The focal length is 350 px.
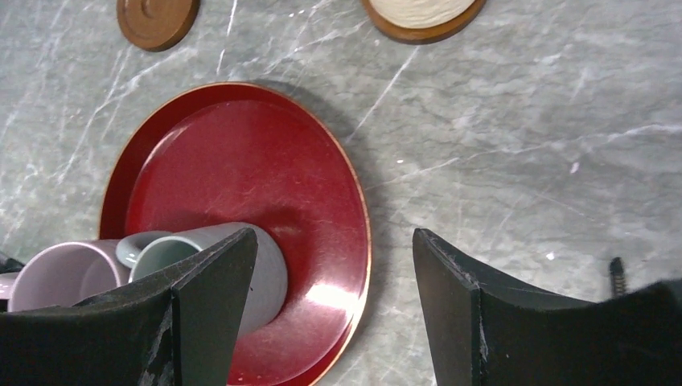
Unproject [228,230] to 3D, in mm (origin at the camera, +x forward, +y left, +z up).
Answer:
(297, 101, -33)

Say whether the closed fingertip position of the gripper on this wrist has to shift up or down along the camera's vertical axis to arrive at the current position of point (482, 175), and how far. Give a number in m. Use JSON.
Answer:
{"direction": "up", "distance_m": 0.031}

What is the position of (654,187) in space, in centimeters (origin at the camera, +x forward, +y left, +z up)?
(23.8, -21.2, 0.3)

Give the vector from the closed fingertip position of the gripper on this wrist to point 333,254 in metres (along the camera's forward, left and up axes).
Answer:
(0.159, 0.007, -0.037)

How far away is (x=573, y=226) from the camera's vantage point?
0.253m

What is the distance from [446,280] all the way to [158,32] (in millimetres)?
414

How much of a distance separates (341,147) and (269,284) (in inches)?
5.08

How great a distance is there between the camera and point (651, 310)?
37 millimetres

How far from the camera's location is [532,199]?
0.860ft

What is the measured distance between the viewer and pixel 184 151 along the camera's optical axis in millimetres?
366

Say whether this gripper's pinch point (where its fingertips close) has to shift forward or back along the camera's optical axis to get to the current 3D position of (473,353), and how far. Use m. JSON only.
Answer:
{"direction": "back", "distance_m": 0.070}

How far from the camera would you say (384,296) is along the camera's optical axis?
295 mm

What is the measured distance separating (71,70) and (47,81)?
45 mm

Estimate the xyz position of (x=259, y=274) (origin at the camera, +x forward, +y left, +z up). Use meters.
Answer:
(0.283, 0.071, -0.067)

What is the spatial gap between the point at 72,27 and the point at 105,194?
9.39 inches

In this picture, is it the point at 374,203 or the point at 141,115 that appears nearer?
the point at 374,203

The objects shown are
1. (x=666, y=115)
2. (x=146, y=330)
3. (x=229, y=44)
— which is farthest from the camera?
(x=229, y=44)

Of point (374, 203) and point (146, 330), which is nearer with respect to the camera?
point (146, 330)

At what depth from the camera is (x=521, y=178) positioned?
26.5 cm

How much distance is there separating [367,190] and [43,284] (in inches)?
11.50

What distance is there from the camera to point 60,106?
437 mm

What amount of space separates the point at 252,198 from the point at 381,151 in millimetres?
133

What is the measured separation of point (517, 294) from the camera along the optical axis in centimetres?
7.5

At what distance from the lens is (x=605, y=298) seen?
0.246 metres

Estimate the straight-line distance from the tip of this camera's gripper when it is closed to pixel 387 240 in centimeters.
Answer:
15.4

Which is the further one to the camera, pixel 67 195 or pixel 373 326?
pixel 67 195

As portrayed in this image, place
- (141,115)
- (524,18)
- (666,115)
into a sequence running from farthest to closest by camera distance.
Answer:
(141,115) > (524,18) > (666,115)
